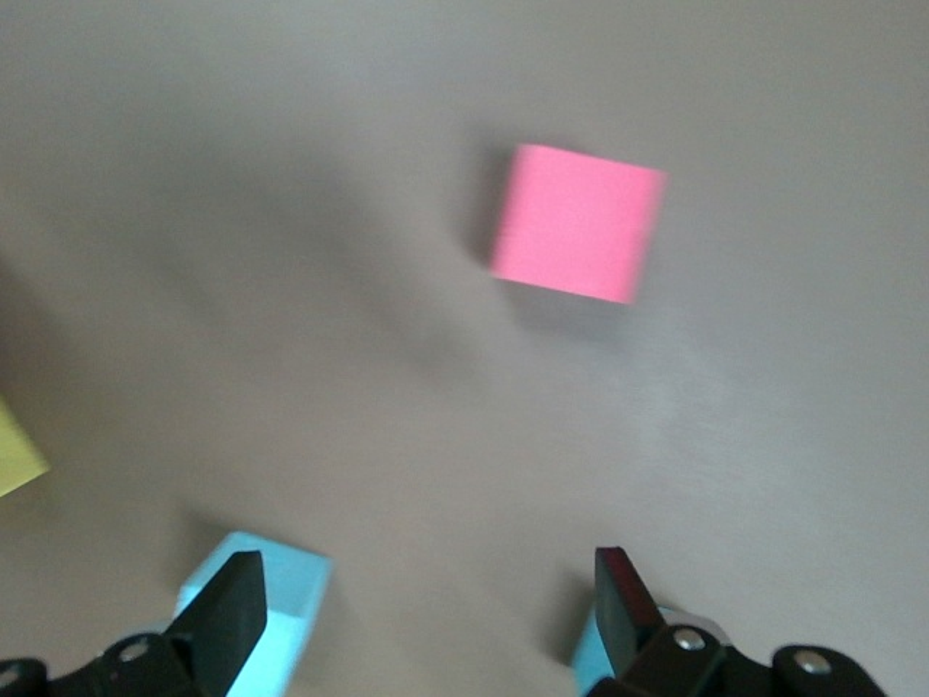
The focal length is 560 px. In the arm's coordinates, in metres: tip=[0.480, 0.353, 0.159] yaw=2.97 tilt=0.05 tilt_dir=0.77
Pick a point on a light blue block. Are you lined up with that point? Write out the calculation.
Light blue block: pixel (295, 572)
Spot straight below the gripper: (454, 410)
Error right in the picture ≈ -0.090 m
Error up in the picture ≈ -0.088 m
Picture right, in the arm's axes = (cos(yaw), sin(yaw)) = (cos(2.97), sin(2.97)) = (-0.985, 0.171)
Picture up, in the arm's axes = (-sin(yaw), cos(yaw)) = (-0.171, -0.985)
Move = error right × picture right + error up × picture up = -0.090 × (-0.985, 0.171) + (-0.088) × (-0.171, -0.985) = (0.104, 0.071) m
New position = tip + move = (0.480, 0.353) + (0.104, 0.071) = (0.584, 0.424) m
Distance to move = √(0.104² + 0.071²) = 0.126 m
Lined up (within 0.02 m)? 0.126 ≥ 0.02, so no
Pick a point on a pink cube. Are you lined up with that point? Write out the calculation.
Pink cube: pixel (578, 211)
Spot straight below the gripper: (454, 410)
Error right in the picture ≈ 0.059 m
Error up in the picture ≈ 0.107 m
Picture right, in the arm's axes = (cos(yaw), sin(yaw)) = (cos(2.97), sin(2.97)) = (-0.985, 0.171)
Picture up, in the arm's axes = (-sin(yaw), cos(yaw)) = (-0.171, -0.985)
Move = error right × picture right + error up × picture up = 0.059 × (-0.985, 0.171) + 0.107 × (-0.171, -0.985) = (-0.076, -0.095) m
New position = tip + move = (0.480, 0.353) + (-0.076, -0.095) = (0.404, 0.258) m
Distance to move = √((-0.076)² + (-0.095)²) = 0.122 m
Lined up (within 0.02 m)? 0.122 ≥ 0.02, so no
